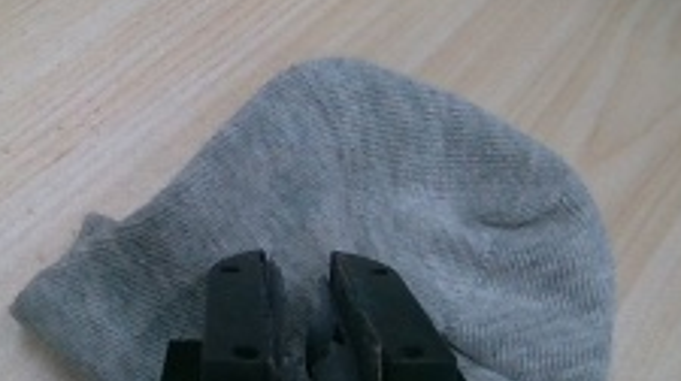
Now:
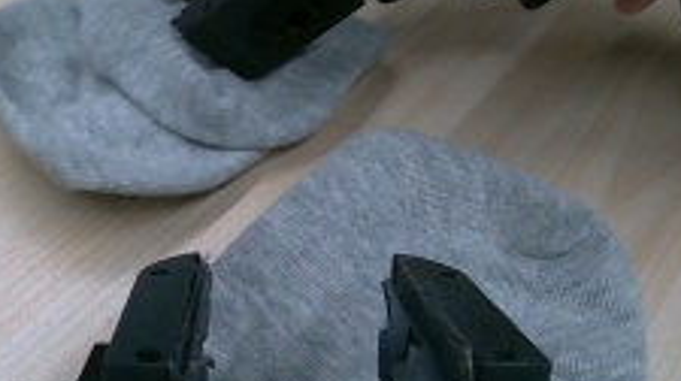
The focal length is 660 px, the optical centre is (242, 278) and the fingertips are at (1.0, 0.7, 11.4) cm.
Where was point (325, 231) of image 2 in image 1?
[244, 198]
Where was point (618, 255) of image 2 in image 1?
[591, 228]
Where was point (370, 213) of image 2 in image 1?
[295, 172]
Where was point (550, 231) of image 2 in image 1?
[515, 194]
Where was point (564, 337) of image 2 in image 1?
[512, 328]
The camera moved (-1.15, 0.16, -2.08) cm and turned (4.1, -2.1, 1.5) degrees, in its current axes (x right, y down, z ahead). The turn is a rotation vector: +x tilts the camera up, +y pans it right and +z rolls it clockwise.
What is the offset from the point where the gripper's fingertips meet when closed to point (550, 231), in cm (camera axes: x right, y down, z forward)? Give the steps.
In image 1: (515, 194)
Lens distortion: small
With the camera's turn undone = (515, 194) rotated by (-4.1, 2.1, -1.5) degrees = (540, 233)
Disparity in x = 540 - 550 = -10 px
Pixels from centre = 540 - 242 = 298 px
Depth = (focal length * move right - pixels from centre * move ahead) / disparity = (660 * (-1.15) - 298 * (-2.08)) / (-10) = (-759 - (-619.84)) / (-10) = -139.16 / (-10) = 13.9 cm
Right of the camera = (x - centre x) * depth / focal length = (550 - 242) * 13.9 / 660 = 6.5 cm
Down from the camera = (y - centre y) * depth / focal length = (231 - 278) * 13.9 / 660 = -1.0 cm
From the fingertips = (right, down, depth) - fingertips = (6.5, -1.0, 13.9) - (1.0, 0.7, 11.4) = (5.5, -1.7, 2.5) cm
Would closing now pinch that exact spot? no
